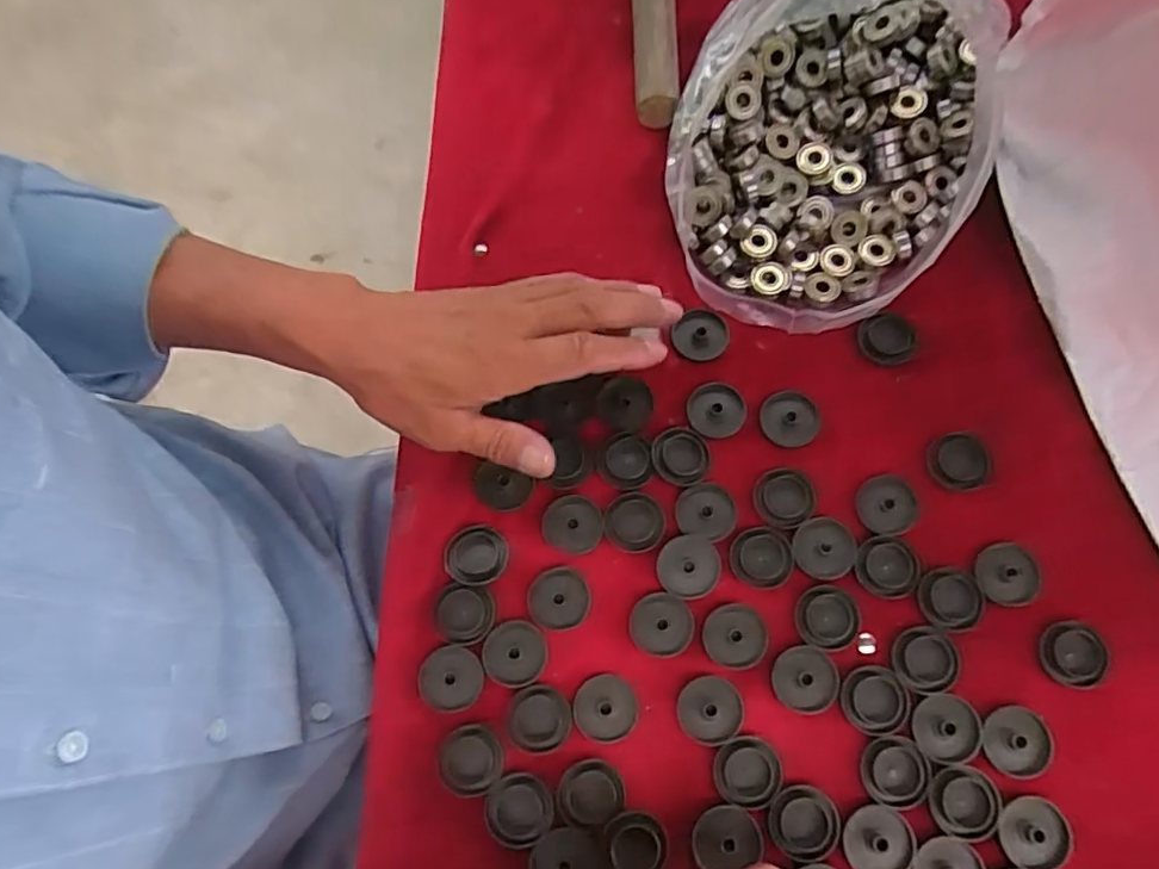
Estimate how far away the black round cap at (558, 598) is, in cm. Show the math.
Endpoints: (560, 567), (560, 630)
Real size ≈ 3.4 cm
Size in the image = 630 - 567 = 63 px
Focal length ≈ 680 px
Depth = focal length · real size / size in the image = 680 · 3.4 / 63 = 36.7 cm
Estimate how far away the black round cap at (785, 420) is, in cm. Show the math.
Endpoints: (758, 420), (820, 420)
Real size ≈ 3.5 cm
Size in the image = 820 - 758 = 62 px
Depth = focal length · real size / size in the image = 680 · 3.5 / 62 = 38.4 cm
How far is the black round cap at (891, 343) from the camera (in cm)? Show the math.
Endpoints: (856, 339), (918, 339)
Real size ≈ 3.6 cm
Size in the image = 918 - 856 = 62 px
Depth = focal length · real size / size in the image = 680 · 3.6 / 62 = 39.5 cm
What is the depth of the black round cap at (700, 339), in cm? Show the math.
Endpoints: (670, 336), (730, 336)
Real size ≈ 3.5 cm
Size in the image = 730 - 670 = 60 px
Depth = focal length · real size / size in the image = 680 · 3.5 / 60 = 39.7 cm
